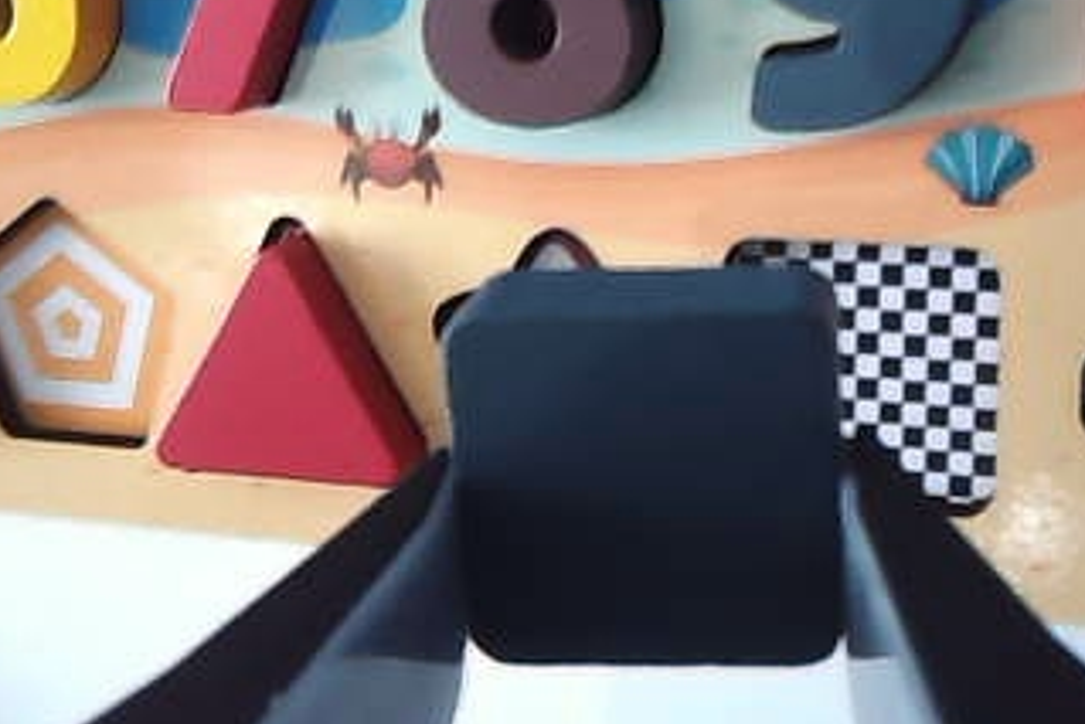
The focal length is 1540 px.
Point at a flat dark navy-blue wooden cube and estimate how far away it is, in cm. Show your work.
Position in the image: (647, 460)
Opposite edges: (448, 472), (846, 465)
Size in pixels = √((846 - 448)² + (472 - 465)²) = 398 px
Actual size ≈ 2.9 cm
Depth = focal length × actual size / size in pixels = 1540 × 2.9 / 398 = 11.2 cm
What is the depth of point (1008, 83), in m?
0.187
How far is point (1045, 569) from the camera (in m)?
0.200
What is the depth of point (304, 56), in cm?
21.1
